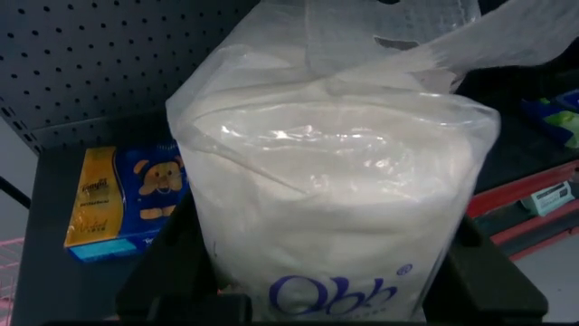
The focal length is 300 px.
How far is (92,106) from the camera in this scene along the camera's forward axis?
45.5 cm

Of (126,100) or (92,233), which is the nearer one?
(92,233)

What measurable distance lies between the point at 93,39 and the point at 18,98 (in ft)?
0.47

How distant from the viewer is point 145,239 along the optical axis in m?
0.35

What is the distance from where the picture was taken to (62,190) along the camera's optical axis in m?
0.43

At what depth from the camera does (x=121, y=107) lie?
46.4 cm

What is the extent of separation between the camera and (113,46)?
405mm

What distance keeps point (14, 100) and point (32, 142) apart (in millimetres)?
77

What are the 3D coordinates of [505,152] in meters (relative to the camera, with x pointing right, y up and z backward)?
(0.397, 0.027, -0.546)

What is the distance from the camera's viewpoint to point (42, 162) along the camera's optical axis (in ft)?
1.51

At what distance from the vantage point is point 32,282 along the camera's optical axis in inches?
13.58

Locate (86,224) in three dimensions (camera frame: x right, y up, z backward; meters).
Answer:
(-0.232, -0.065, -0.339)

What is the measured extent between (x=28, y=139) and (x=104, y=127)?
0.360ft

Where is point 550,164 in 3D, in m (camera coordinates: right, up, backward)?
(0.470, 0.005, -0.535)

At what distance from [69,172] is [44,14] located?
8.59 inches

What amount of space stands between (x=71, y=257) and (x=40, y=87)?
0.24 m

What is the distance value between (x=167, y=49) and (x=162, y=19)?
0.04 meters

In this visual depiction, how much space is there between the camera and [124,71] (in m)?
0.43

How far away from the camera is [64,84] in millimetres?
422
